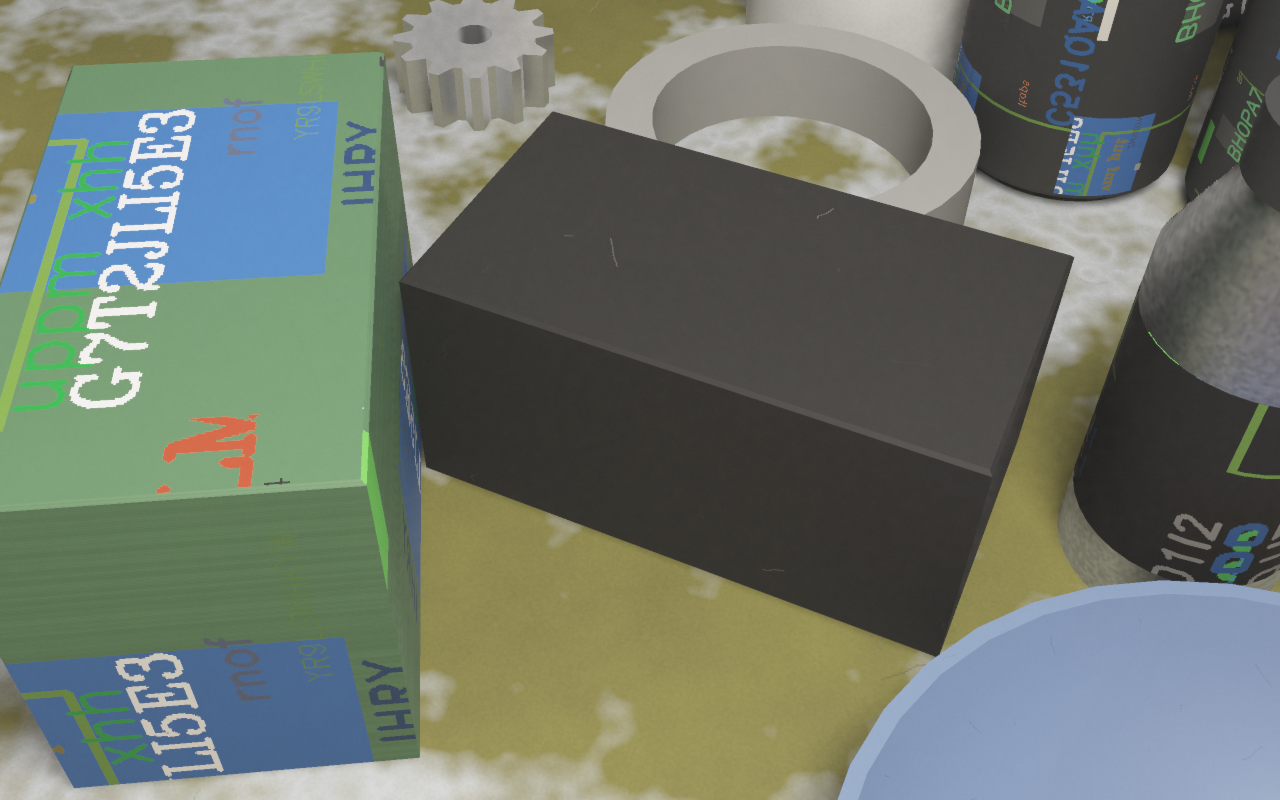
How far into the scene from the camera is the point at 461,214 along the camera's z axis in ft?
0.945

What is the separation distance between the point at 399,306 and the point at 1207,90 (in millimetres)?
280

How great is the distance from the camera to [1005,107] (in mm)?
374

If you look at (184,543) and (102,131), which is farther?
(102,131)

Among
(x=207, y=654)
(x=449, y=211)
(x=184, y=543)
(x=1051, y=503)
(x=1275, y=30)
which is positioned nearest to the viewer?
(x=184, y=543)

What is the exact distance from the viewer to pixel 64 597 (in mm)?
216

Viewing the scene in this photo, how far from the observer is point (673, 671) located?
0.910 ft

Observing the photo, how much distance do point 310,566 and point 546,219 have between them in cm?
10.0

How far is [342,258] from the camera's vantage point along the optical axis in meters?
0.241

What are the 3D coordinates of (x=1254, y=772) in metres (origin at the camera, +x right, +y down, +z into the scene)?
(0.112, 0.068, 0.250)

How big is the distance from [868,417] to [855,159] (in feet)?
0.561

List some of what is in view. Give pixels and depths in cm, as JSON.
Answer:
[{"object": "box", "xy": [213, 424], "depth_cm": 21.3}]

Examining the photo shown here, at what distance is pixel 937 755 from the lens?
23.6cm

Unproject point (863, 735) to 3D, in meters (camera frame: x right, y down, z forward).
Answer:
(0.044, 0.065, 0.268)

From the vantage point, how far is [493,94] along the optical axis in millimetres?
407

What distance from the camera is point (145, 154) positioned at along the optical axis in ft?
0.859

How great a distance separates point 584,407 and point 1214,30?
207 millimetres

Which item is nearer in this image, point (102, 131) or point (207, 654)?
point (207, 654)
